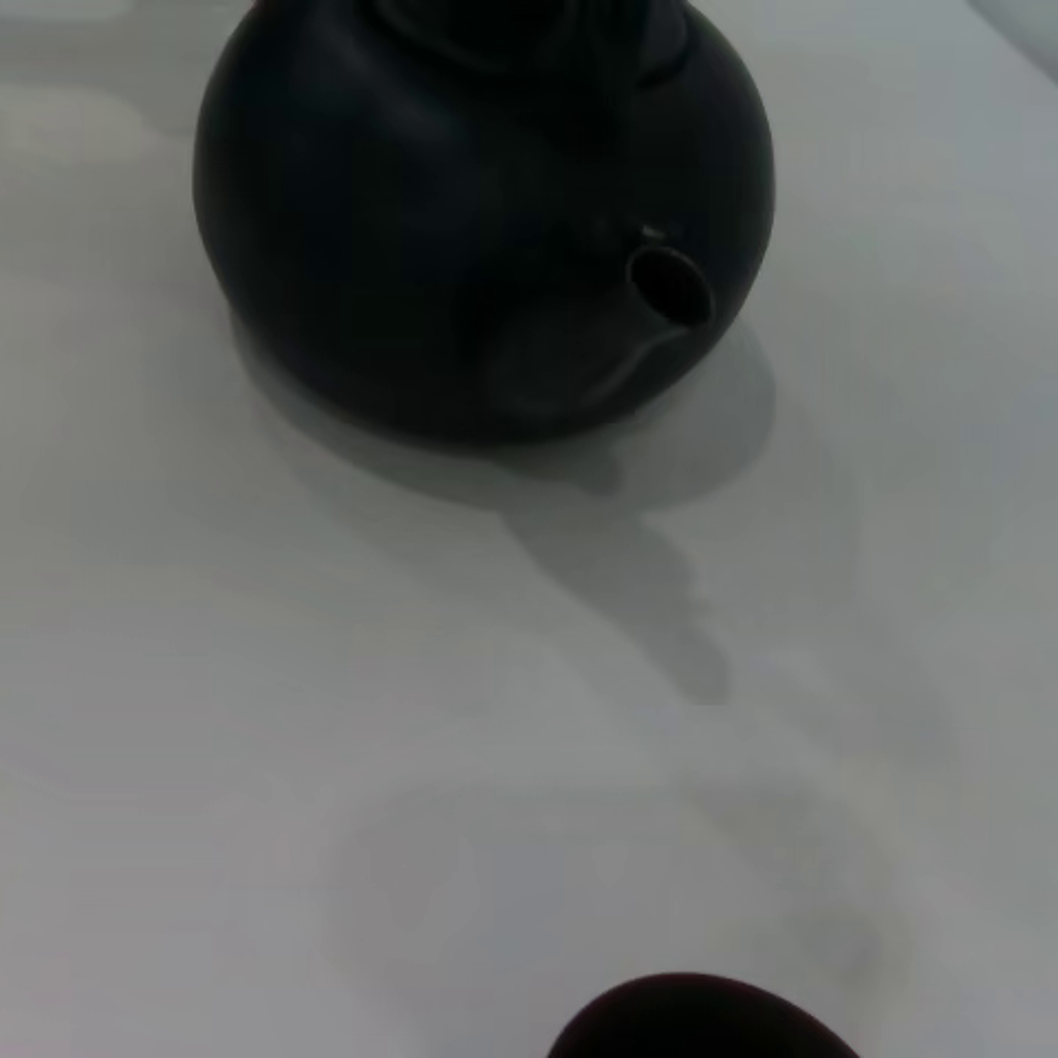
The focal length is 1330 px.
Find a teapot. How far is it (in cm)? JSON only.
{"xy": [488, 214], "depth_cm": 25.5}
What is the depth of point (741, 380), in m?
0.349
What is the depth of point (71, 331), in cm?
32.6
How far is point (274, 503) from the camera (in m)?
0.294
